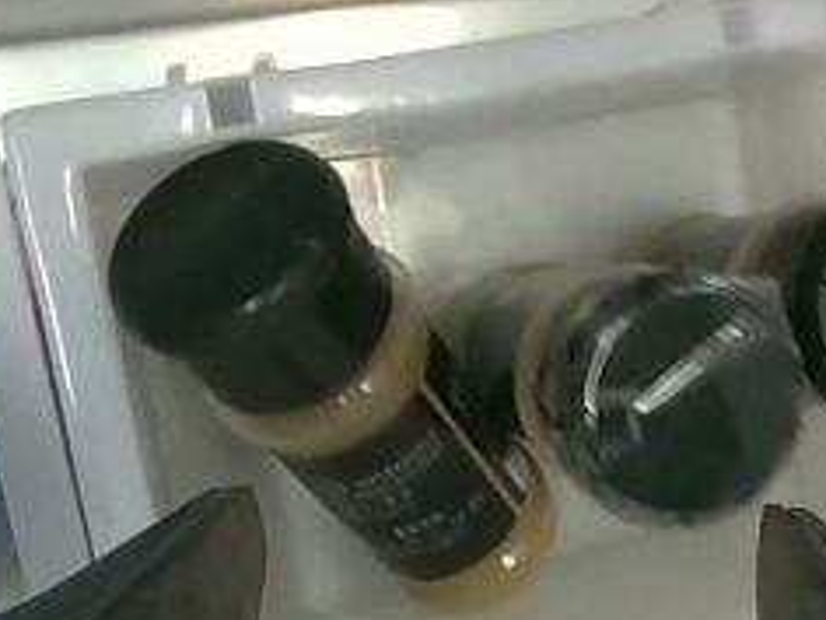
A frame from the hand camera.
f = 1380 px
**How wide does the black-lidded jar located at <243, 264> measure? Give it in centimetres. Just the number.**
3.2

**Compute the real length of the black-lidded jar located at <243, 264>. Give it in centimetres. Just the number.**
9.2

